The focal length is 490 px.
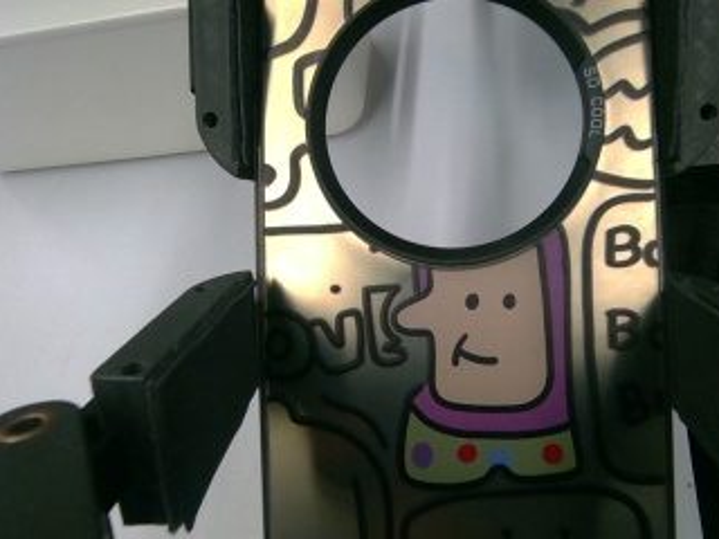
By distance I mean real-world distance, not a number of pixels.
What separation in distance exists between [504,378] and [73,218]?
301mm

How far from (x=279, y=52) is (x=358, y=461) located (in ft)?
0.253

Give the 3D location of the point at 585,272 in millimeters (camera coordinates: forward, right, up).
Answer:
(83, 40, -1)

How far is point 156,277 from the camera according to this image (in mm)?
269

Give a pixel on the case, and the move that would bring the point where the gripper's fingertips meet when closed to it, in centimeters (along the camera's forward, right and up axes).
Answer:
(454,337), offset (-2.6, -0.3, -0.5)

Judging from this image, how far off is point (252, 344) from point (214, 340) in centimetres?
1.6

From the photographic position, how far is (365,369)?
3.50 inches

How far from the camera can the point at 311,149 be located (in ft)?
0.303

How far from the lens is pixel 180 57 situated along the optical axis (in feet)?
0.743

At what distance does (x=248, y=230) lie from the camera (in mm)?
265

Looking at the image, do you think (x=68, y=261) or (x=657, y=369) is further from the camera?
(x=68, y=261)

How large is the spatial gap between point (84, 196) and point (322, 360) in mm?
281

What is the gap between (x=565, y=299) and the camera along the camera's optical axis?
83 mm

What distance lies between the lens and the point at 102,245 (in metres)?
0.291

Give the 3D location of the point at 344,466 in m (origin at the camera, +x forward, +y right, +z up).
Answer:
(0.088, -0.002, -0.035)

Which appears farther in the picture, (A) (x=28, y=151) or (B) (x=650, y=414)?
(A) (x=28, y=151)

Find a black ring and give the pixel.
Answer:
(450, 120)

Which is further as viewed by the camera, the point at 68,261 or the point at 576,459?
the point at 68,261

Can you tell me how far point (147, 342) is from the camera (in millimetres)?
70
